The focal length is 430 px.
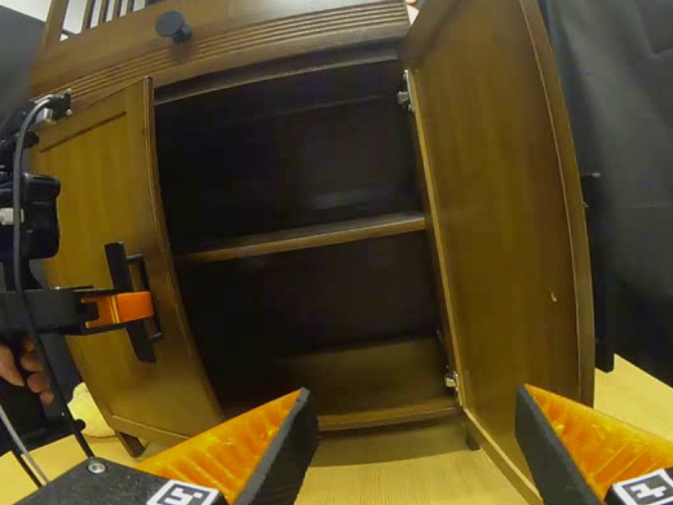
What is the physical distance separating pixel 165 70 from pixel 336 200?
17.18 inches

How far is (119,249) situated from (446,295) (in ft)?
1.172

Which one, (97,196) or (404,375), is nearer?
(97,196)

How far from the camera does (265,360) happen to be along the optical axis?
2.734 feet

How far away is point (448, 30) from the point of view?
10.30 inches

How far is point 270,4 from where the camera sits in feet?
1.396

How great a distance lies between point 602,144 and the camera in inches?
32.51

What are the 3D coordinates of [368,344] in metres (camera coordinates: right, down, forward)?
(0.062, 0.216, 0.840)

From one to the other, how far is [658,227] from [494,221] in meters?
0.701

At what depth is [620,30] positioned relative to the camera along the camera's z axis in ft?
2.203

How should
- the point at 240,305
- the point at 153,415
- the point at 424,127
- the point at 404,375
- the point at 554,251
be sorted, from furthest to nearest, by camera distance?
the point at 240,305 > the point at 404,375 > the point at 153,415 > the point at 424,127 > the point at 554,251

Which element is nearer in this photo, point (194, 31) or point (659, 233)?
point (194, 31)

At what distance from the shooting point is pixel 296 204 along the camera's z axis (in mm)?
803

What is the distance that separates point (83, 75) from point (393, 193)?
0.589 m

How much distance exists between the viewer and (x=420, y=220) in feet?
1.483

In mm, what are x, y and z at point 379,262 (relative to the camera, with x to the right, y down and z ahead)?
(86, 24, 841)

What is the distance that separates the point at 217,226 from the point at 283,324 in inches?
10.74

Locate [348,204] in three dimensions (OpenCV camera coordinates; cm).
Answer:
(2.1, -10.3, 79.1)

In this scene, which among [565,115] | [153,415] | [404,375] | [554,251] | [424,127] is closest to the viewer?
[565,115]

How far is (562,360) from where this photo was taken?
0.193 m

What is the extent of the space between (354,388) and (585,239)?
553 mm

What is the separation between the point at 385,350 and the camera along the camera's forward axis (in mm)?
782

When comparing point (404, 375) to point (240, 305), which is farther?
point (240, 305)
